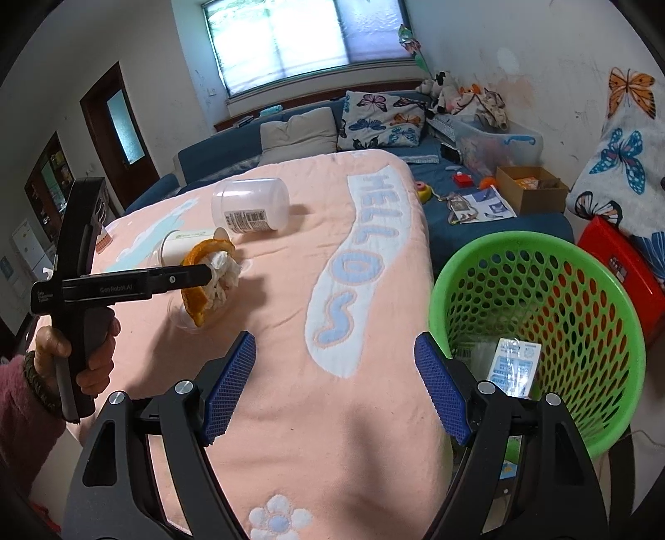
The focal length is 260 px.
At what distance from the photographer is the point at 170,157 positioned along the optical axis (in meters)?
2.014

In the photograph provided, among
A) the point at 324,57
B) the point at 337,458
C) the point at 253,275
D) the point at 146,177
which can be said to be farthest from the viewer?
the point at 146,177

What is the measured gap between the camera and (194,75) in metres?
1.570

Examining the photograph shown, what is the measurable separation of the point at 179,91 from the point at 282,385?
2.602 meters

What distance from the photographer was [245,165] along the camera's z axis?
1.925 meters

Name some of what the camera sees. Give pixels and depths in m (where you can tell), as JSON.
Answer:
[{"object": "red plastic stool", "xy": [623, 266]}, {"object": "green perforated plastic basket", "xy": [540, 299], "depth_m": 0.279}, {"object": "cardboard box", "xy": [528, 191], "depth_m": 0.678}]

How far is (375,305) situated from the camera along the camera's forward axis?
0.755 ft

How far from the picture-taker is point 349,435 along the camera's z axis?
146 millimetres

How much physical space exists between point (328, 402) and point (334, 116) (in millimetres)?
1944

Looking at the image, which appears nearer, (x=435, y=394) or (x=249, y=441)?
(x=435, y=394)

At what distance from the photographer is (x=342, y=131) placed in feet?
5.460

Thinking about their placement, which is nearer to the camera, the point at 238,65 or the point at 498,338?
the point at 498,338

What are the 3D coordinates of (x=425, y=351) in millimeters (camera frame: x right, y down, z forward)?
(39, 37, 103)

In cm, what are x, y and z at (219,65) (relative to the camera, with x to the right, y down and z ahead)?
(-128.2, -223.8, 193.6)

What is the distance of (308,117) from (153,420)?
1972 millimetres

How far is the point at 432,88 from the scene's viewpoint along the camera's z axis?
4.680 ft

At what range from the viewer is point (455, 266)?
9.36 inches

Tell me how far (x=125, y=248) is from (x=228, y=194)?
46.1 centimetres
